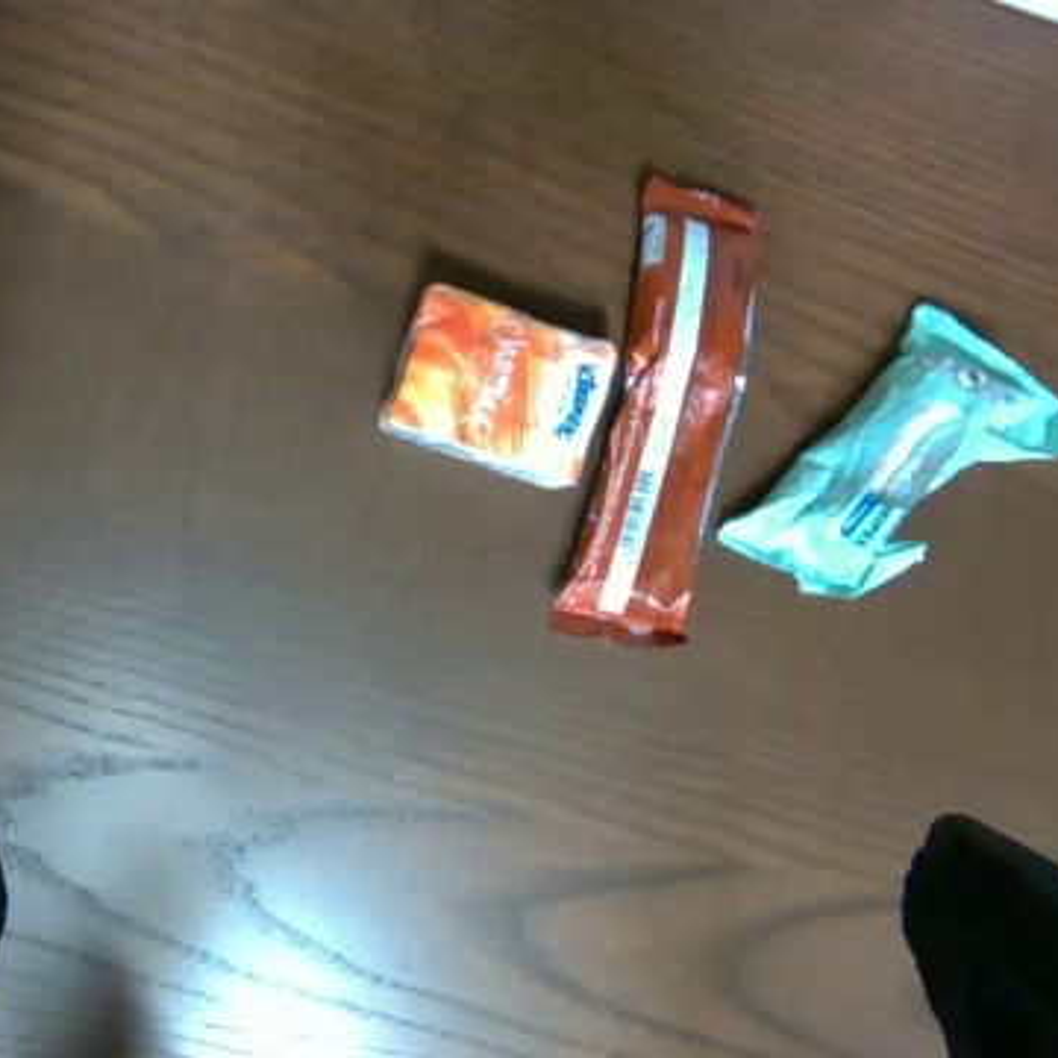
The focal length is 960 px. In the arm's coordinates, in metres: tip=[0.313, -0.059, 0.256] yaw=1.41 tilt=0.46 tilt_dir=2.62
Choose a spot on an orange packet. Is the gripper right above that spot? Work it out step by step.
Orange packet: pixel (697, 265)
Where the gripper would land: (322, 599)
Offset right in the picture ~ 0.133 m
Offset up in the picture ~ 0.123 m
Picture right, in the arm's axes = (cos(yaw), sin(yaw)) = (cos(1.41), sin(1.41)) = (0.160, 0.987)
Picture up, in the arm's axes = (-sin(yaw), cos(yaw)) = (-0.987, 0.160)
Move = offset right * picture right + offset up * picture up = 0.133 * (0.160, 0.987) + 0.123 * (-0.987, 0.160) = (-0.100, 0.151) m
Target = tip + move = (0.313, -0.059) + (-0.100, 0.151) = (0.213, 0.092) m
Distance to move = sqrt((-0.100)**2 + 0.151**2) = 0.181 m
Lined up (within 0.02 m)? 0.181 >= 0.02, so no
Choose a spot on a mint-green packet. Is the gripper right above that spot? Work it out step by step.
Mint-green packet: pixel (959, 409)
Where the gripper would land: (322, 599)
Offset right in the picture ~ 0.229 m
Offset up in the picture ~ 0.073 m
Picture right, in the arm's axes = (cos(yaw), sin(yaw)) = (cos(1.41), sin(1.41)) = (0.160, 0.987)
Picture up, in the arm's axes = (-sin(yaw), cos(yaw)) = (-0.987, 0.160)
Move = offset right * picture right + offset up * picture up = 0.229 * (0.160, 0.987) + 0.073 * (-0.987, 0.160) = (-0.035, 0.238) m
Target = tip + move = (0.313, -0.059) + (-0.035, 0.238) = (0.278, 0.179) m
Distance to move = sqrt((-0.035)**2 + 0.238**2) = 0.241 m
Lined up (within 0.02 m)? 0.241 >= 0.02, so no
